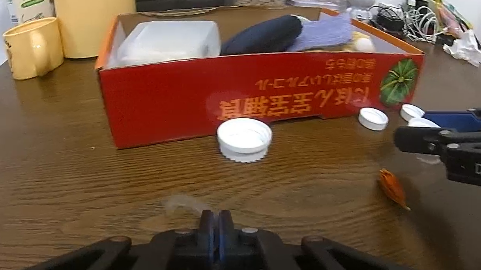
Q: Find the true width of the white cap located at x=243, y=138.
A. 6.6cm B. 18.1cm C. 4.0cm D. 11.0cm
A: C.
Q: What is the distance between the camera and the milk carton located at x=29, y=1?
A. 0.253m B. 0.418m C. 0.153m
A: B.
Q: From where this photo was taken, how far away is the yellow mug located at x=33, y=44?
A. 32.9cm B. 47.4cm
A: A.
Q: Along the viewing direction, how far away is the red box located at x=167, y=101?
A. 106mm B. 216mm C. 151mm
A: B.
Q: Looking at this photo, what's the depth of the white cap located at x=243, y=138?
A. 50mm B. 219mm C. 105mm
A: B.
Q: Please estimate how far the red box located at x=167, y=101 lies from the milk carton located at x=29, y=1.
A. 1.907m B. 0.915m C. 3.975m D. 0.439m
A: D.
